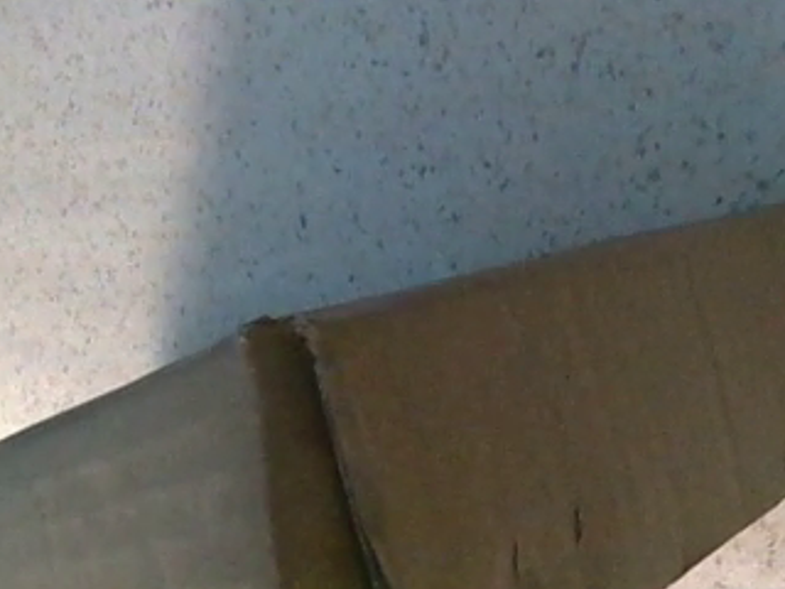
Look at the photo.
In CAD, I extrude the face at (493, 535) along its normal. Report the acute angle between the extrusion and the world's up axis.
89 degrees
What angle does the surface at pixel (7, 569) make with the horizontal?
7 degrees
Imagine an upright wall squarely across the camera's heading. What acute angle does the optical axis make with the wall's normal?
44 degrees
